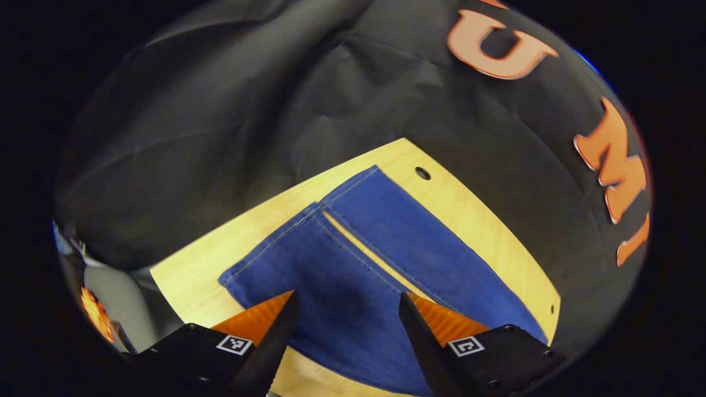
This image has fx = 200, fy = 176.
**Question:** Estimate depth: point (365, 167).
(A) 40.7 cm (B) 65.4 cm
**Answer:** (A)

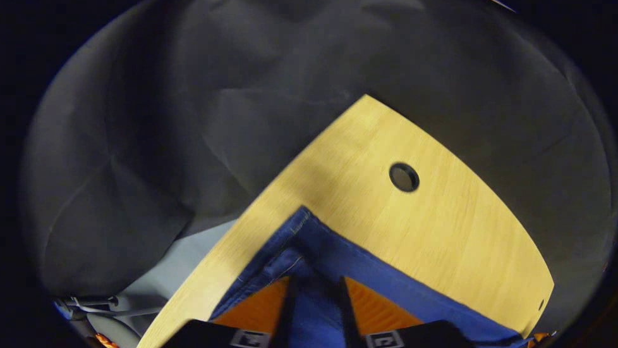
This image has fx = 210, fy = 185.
**Question:** Estimate depth: point (241, 113).
(A) 46.9 cm (B) 85.1 cm
**Answer:** (A)

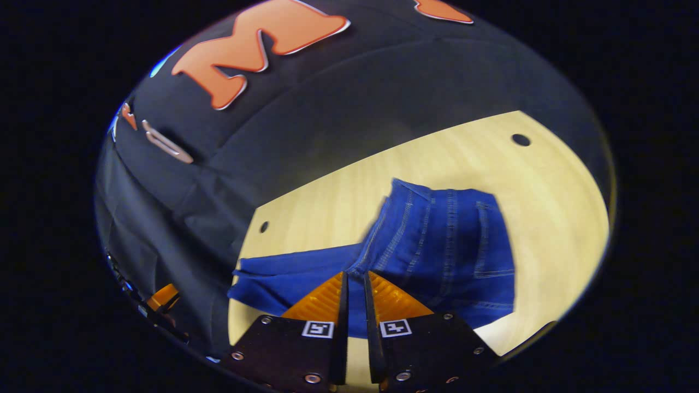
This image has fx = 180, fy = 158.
**Question:** Estimate depth: point (325, 228).
(A) 43.0 cm (B) 71.3 cm
**Answer:** (A)

